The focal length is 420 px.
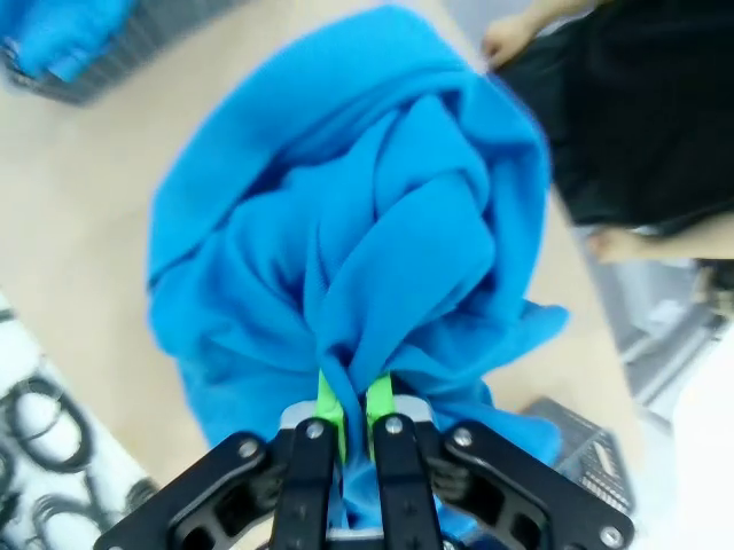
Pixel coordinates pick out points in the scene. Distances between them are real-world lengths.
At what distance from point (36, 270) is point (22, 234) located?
0.045m

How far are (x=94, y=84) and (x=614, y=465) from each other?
0.736 m

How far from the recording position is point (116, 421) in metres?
0.406

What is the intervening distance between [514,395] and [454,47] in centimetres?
42.5

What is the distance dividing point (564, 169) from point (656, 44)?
26.5cm

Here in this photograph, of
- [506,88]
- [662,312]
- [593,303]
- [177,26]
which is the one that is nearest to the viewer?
[177,26]

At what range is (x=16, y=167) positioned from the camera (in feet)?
1.084

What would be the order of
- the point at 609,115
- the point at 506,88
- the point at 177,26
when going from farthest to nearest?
the point at 506,88 → the point at 609,115 → the point at 177,26

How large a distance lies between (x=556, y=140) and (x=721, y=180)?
0.844ft

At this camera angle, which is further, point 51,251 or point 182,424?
point 182,424

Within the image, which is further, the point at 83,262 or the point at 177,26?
the point at 83,262

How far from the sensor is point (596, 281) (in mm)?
1566

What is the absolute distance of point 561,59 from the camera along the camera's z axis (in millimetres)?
455

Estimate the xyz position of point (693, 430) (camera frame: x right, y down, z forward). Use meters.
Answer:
(0.671, 0.298, 0.632)

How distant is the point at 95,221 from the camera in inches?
14.39

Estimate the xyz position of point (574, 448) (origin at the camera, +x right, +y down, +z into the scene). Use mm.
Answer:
(225, 177, 393)

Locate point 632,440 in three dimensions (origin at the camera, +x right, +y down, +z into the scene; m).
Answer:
(0.454, 0.265, 0.579)

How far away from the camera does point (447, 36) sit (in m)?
0.398

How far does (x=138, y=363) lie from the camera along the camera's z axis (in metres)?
0.401

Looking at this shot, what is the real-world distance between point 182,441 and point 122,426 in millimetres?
76

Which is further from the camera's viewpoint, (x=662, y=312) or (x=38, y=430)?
(x=662, y=312)

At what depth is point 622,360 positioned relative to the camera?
1.662 meters

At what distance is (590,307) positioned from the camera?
0.500 m
